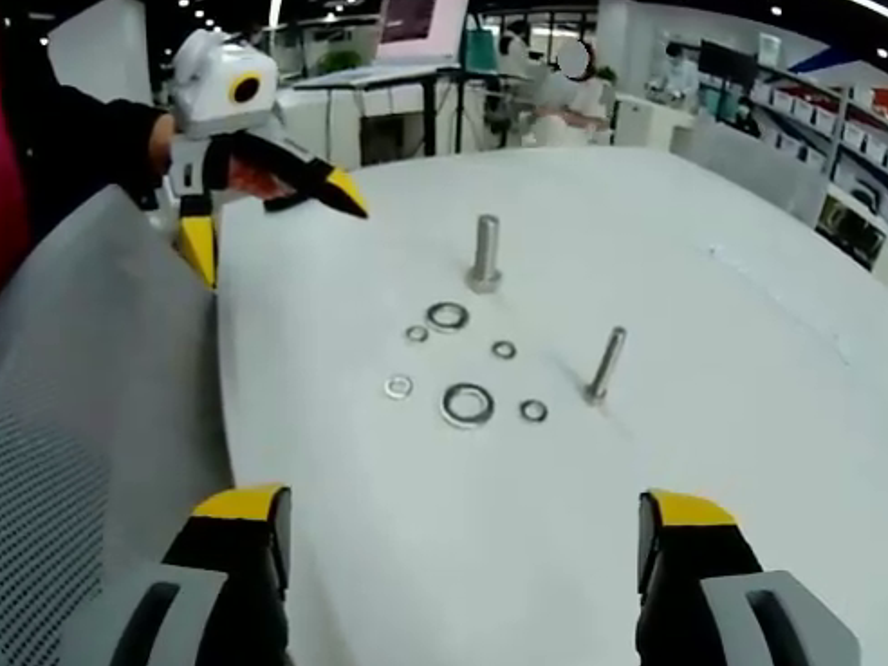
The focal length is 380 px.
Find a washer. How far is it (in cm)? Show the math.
Location: (468, 405)
Endpoints: (441, 406), (493, 406)
Apparent span = 493 - 441 = 52 px
True span ~ 3.4 cm
Distance from the camera = focal length * true span / apparent span = 380 * 3.4 / 52 = 24.8 cm
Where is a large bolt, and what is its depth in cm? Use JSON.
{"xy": [484, 278], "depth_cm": 33.7}
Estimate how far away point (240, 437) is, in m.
0.219
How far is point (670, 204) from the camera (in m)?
0.569
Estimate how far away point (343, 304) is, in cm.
32.8
